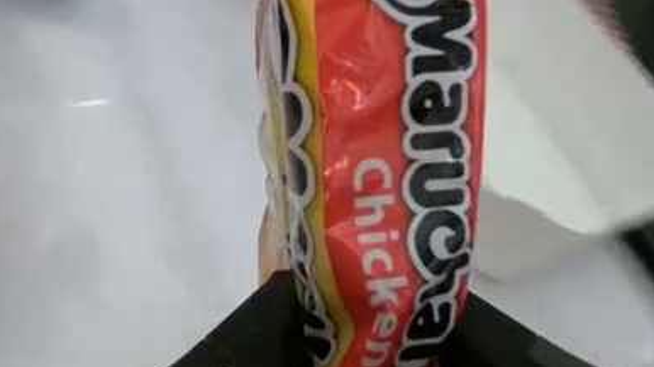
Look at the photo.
How far does the surface at (415, 144) sit from the surface at (49, 308)? Round it. Answer in a sentence.

Measured in 3D, the distance from the surface at (49, 308) to the surface at (415, 144) is 0.25 metres.

From this vantage point, how far off is the surface at (122, 266)? Round it. Answer in a sentence.

Seen from the camera, the surface at (122, 266) lies at a depth of 0.28 metres.

Quick one: depth of the surface at (49, 308)? Round it. Answer in a sentence.

The estimated depth of the surface at (49, 308) from the camera is 0.26 metres.

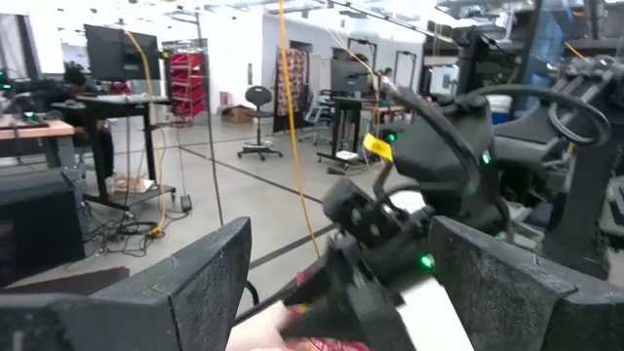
How far does the surface at (101, 167) sit from the surface at (247, 331)? Round it. Answer in a sentence.

Measured in 3D, the distance from the surface at (247, 331) to the surface at (101, 167) is 2.80 metres.

From this vantage point, how far off is the surface at (284, 205)? Round it. Answer in a sentence.

Seen from the camera, the surface at (284, 205) lies at a depth of 3.10 metres.

Quick one: depth of the surface at (39, 263)? Round it. Answer in a sentence.

The estimated depth of the surface at (39, 263) from the camera is 1.88 metres.

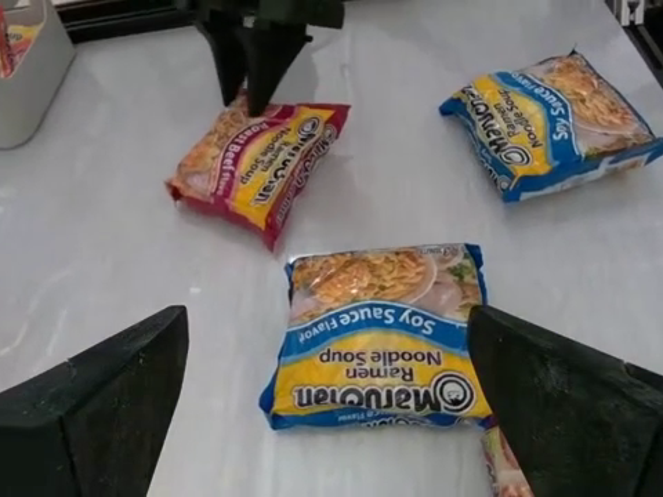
How far does the surface at (78, 416) sit from the surface at (71, 162)? Round it. Answer in a sentence.

Measured in 3D, the distance from the surface at (71, 162) to the surface at (78, 416) is 0.44 metres.

From this vantage point, how far off is the surface at (57, 216)? Round it. Answer in a sentence.

Seen from the camera, the surface at (57, 216) lies at a depth of 0.38 metres.

Quick one: depth of the surface at (352, 232)? Round it. Answer in a sentence.

The estimated depth of the surface at (352, 232) from the camera is 0.34 metres.

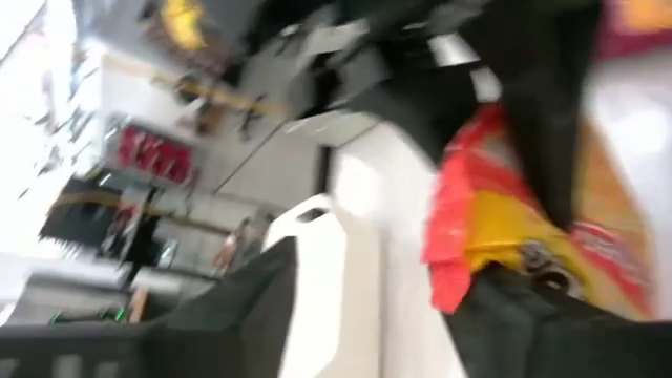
How far does the surface at (573, 38) sit from the surface at (30, 254)? Round it. Answer in a sentence.

Measured in 3D, the distance from the surface at (30, 254) to the surface at (573, 38) is 5.12 metres.

From this vantage point, how far off is the surface at (573, 38)? Round it. Answer in a sentence.

Seen from the camera, the surface at (573, 38) lies at a depth of 0.10 metres.

Quick one: depth of the surface at (299, 81)? Round it. Answer in a sentence.

The estimated depth of the surface at (299, 81) from the camera is 0.15 metres.

